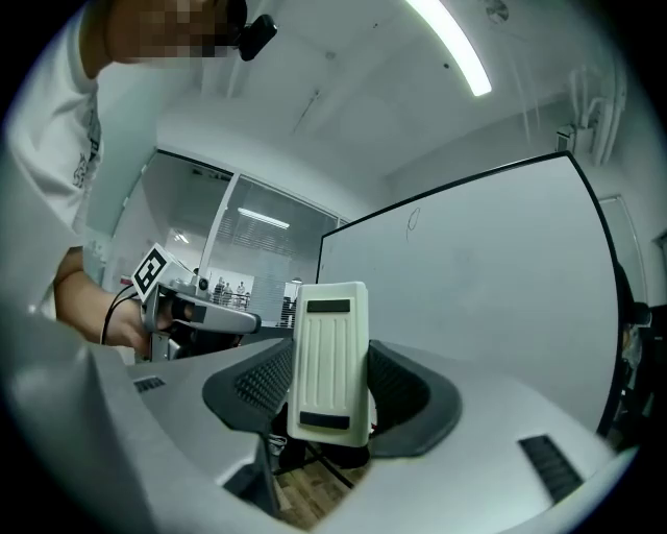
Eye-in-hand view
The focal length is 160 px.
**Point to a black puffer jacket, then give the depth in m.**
Not in the image

**The spot at pixel (287,304) — depth in m?**
~1.5 metres

**Find the depth of the cream ribbed plastic eraser located at (330,360). Use m.**
~0.1 metres

